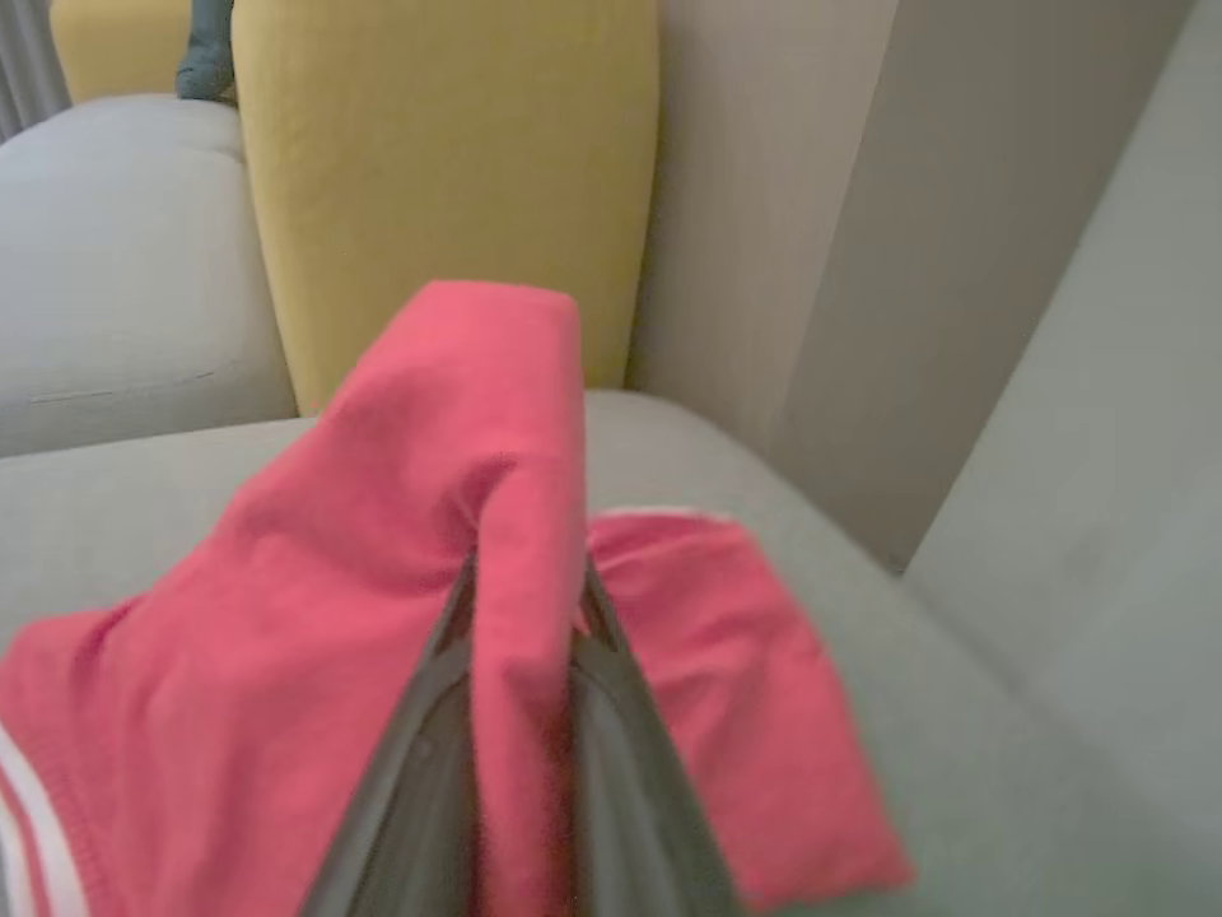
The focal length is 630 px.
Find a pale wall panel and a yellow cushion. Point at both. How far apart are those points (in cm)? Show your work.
Pale wall panel: at (915, 254), depth ≈ 40.6 cm
Yellow cushion: at (455, 180), depth ≈ 44.0 cm
Difference across the image ≈ 31.2 cm
Depth difference = 44.0 − 40.6 = 3.4 cm
Distance = √(difference across the image² + depth difference²) = √(31.2² + 3.4²) = 31.4 cm
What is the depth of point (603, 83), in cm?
43.5
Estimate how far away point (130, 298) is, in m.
0.60
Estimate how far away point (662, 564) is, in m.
0.24
